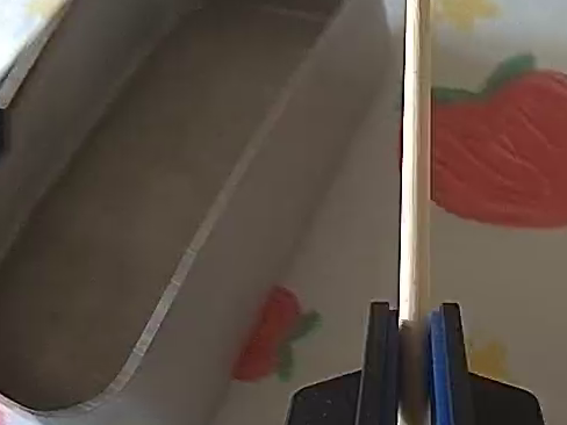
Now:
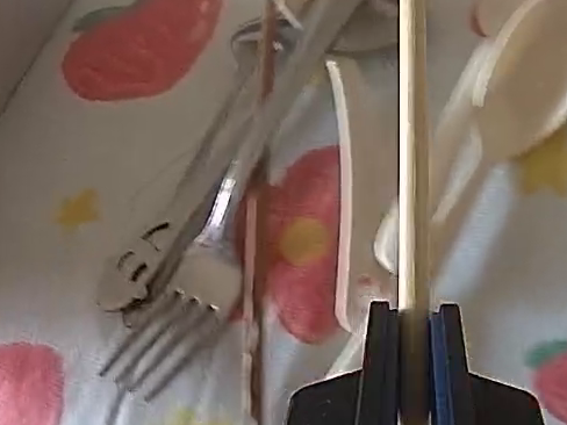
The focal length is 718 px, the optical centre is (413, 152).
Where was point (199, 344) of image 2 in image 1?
out of view
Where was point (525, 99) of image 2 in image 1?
out of view
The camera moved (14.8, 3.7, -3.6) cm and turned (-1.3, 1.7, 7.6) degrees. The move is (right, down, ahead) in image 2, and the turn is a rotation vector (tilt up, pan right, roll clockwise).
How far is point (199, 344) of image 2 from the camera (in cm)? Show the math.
Match in image 1: out of view, so can't triangulate
Estimated depth: about 20.8 cm
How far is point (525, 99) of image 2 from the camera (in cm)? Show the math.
Match in image 1: out of view, so can't triangulate
Estimated depth: about 23.2 cm
